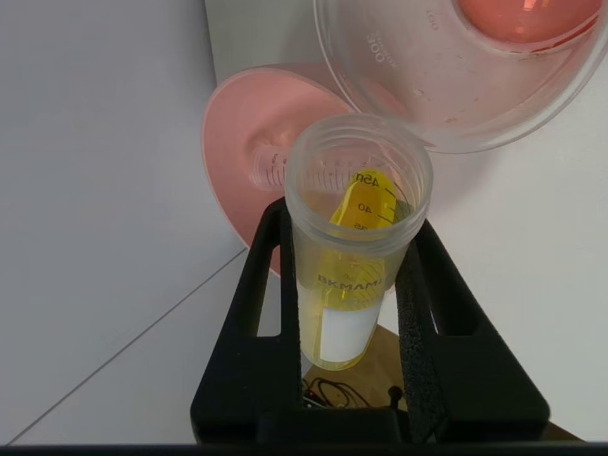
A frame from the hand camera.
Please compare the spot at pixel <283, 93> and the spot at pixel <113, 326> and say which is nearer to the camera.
the spot at pixel <283, 93>

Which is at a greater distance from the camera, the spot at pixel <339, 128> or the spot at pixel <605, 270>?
the spot at pixel <605, 270>

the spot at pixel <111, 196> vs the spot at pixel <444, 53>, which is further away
the spot at pixel <111, 196>

